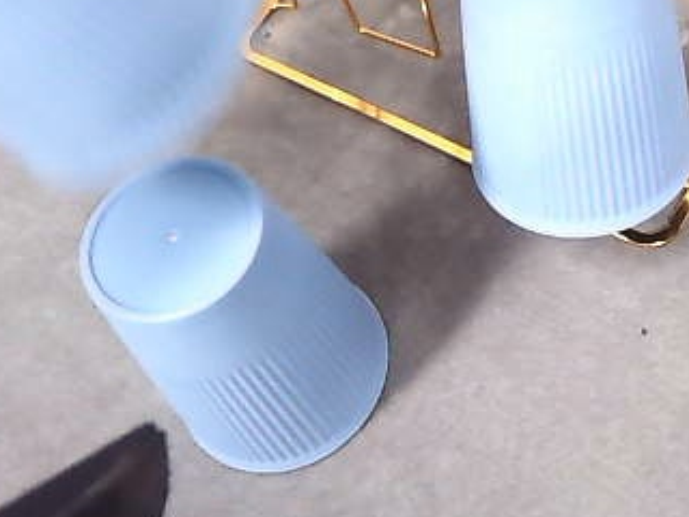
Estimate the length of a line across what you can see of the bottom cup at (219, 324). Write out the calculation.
Actual size ≈ 6.6 cm
Edge pixels: (150, 376), (321, 249)
Apparent size = √((321 - 150)² + (376 - 249)²) = 213 px
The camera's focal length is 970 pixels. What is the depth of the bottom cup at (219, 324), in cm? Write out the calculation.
Distance from the camera = focal length · actual size / apparent size = 970 · 6.6 / 213 = 30.1 cm
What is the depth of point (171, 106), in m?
0.220
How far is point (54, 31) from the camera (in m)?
0.201
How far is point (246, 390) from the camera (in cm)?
31.1
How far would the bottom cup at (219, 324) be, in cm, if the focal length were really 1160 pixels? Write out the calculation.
Distance from the camera = focal length · actual size / apparent size = 1160 · 6.6 / 213 = 35.9 cm
